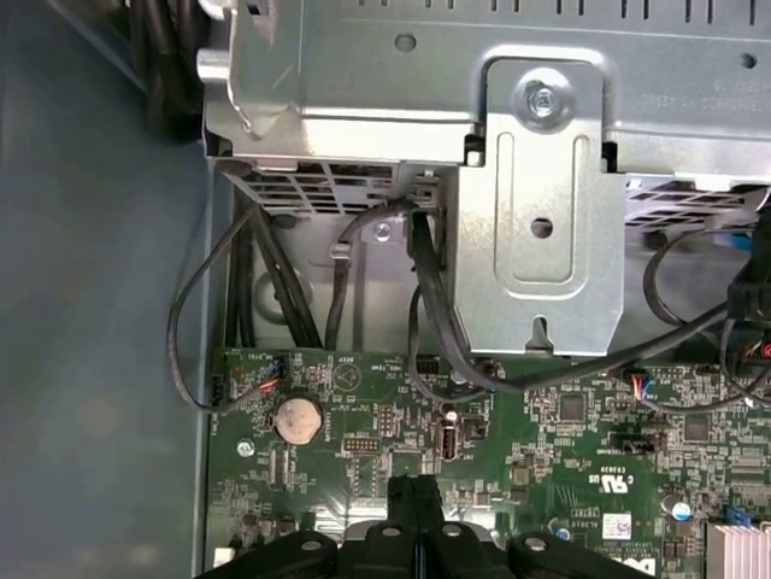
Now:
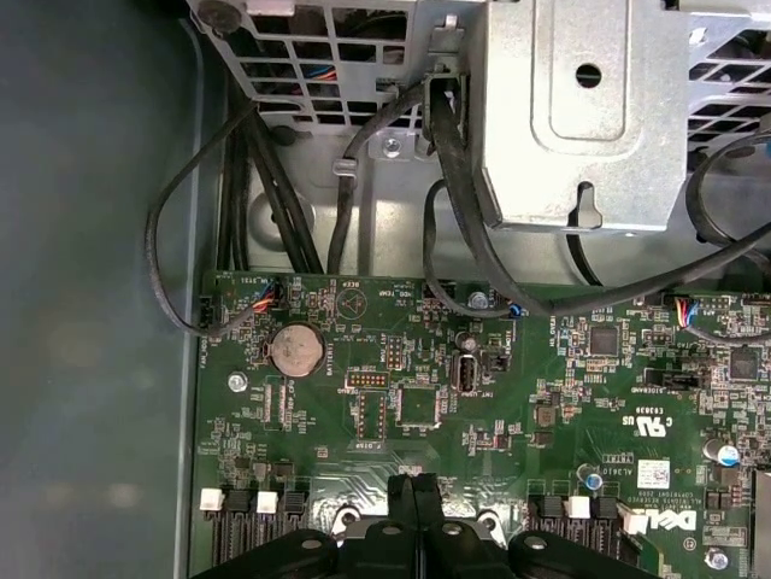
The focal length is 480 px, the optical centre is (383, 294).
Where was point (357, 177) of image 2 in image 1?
[351, 259]
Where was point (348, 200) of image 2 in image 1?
[344, 279]
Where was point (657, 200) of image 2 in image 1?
[599, 331]
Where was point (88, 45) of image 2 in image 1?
[123, 196]
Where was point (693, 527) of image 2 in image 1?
[652, 573]
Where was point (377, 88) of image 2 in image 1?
[368, 197]
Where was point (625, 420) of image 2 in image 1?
[591, 478]
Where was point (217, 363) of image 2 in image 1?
[227, 431]
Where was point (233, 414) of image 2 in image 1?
[241, 476]
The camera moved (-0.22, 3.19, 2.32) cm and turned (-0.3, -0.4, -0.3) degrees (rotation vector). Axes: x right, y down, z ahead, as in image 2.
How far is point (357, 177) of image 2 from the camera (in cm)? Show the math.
In image 1: (351, 259)
Lens distortion: small
With the camera's turn undone = (351, 259) rotated by (0.3, 0.4, 0.3) degrees = (355, 256)
Parallax in y = 256 − 177 = 79 px
Pixels from centre = 256 − 294 = -38 px
Depth = (focal length × move down − pixels from centre × move ahead) / parallax = (480 × 3.19 − (-38) × 2.32) / 79 = (1531.2 − (-88.16)) / 79 = 1619.36 / 79 = 20.5 cm
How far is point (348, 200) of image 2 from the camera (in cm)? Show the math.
In image 1: (344, 279)
Lens distortion: small
With the camera's turn undone = (344, 279) rotated by (0.3, 0.4, 0.3) degrees = (347, 276)
Parallax in y = 276 − 200 = 76 px
Pixels from centre = 276 − 294 = -18 px
Depth = (focal length × move down − pixels from centre × move ahead) / parallax = (480 × 3.19 − (-18) × 2.32) / 76 = (1531.2 − (-41.76)) / 76 = 1572.96 / 76 = 20.7 cm
